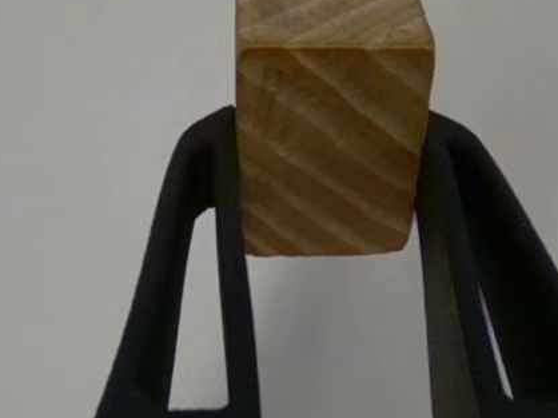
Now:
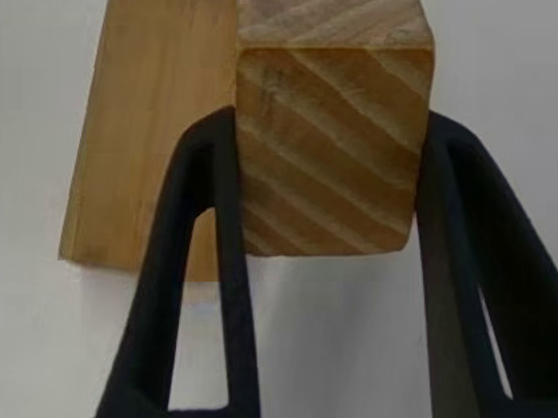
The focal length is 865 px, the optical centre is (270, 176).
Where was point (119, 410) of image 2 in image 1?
on the gripper
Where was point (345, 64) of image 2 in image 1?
moved
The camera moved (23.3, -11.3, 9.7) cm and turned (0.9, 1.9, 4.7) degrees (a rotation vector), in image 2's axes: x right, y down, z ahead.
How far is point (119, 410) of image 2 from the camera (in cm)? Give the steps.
Same point in image 1: it moves with the camera, so can't triangulate
Depth by eye ≈ 8.1 cm
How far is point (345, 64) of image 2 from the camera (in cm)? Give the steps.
Same point in image 1: it moved, so can't triangulate
Depth by eye ≈ 11.3 cm
